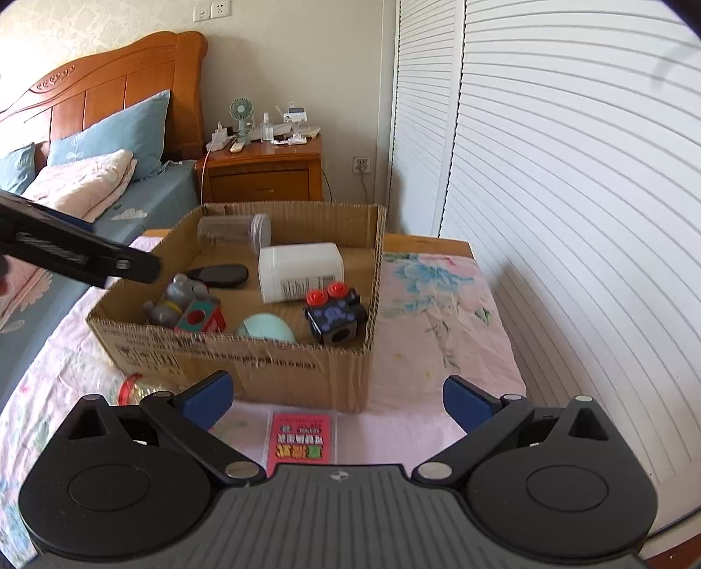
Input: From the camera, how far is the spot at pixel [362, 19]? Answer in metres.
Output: 1.025 m, roughly.
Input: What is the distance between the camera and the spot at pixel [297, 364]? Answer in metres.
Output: Approximately 0.217 m.
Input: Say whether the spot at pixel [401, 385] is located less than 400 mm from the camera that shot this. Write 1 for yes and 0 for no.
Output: 1
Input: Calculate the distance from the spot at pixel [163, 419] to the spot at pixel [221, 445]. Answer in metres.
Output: Around 0.020 m, point to point.
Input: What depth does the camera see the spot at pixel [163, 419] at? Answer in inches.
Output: Maybe 2.8 in.
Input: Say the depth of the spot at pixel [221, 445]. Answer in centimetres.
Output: It's roughly 6.4 cm from the lens.
